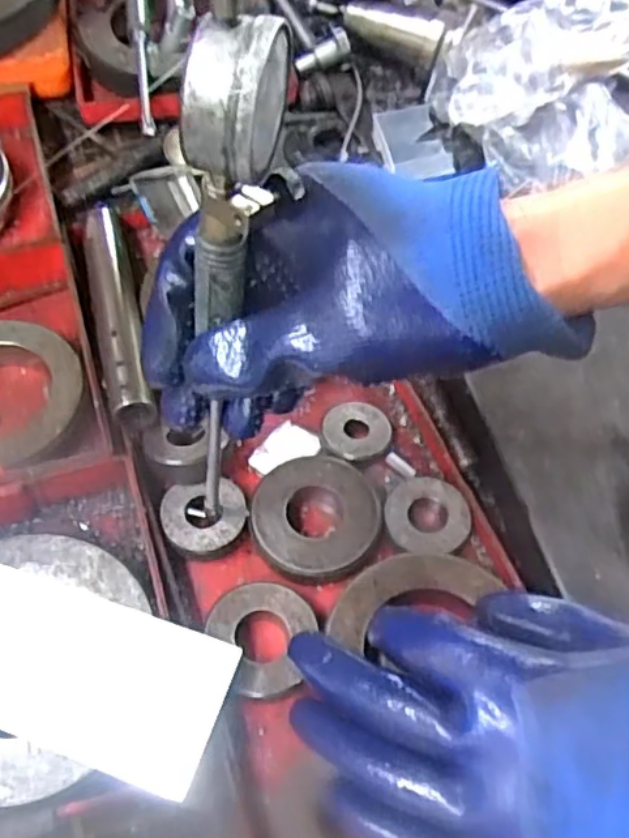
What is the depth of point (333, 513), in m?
0.356
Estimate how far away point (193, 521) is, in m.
0.362
